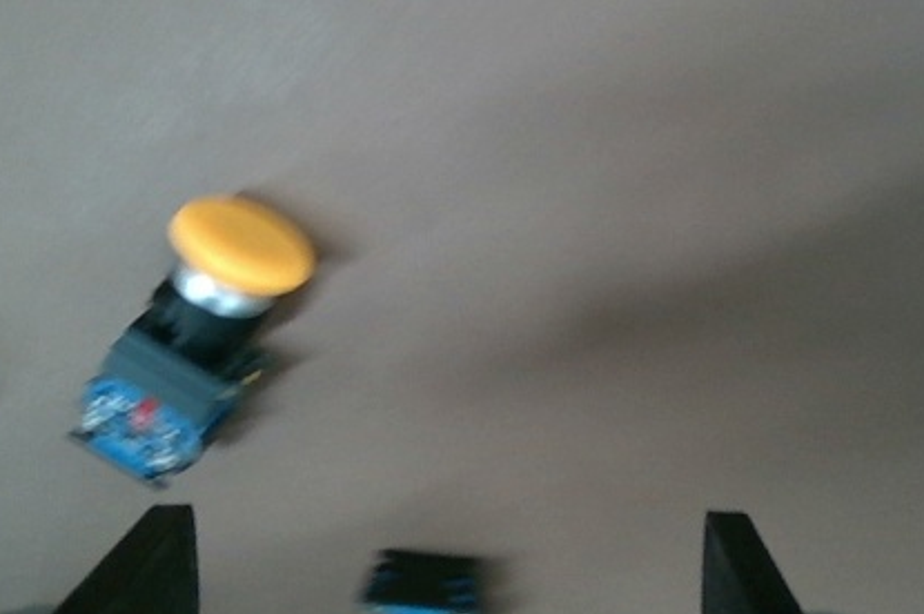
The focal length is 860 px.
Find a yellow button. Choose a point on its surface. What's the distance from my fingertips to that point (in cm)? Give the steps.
Where the fingertips would meet: pixel (458, 528), depth ≈ 16.4 cm
Yellow button: pixel (230, 239), depth ≈ 23.6 cm
Ahead = object depth − fingertip depth = 23.6 − 16.4 = 7.2 cm
Right of the fingertips ≈ -6.7 cm
Down from the fingertips ≈ -5.3 cm
Total distance = √(ahead² + right² + down²) = √(7.2² + (-6.7)² + (-5.3)²) = 11.2 cm
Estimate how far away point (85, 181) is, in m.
0.262
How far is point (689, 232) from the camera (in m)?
0.249
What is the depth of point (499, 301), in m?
0.258
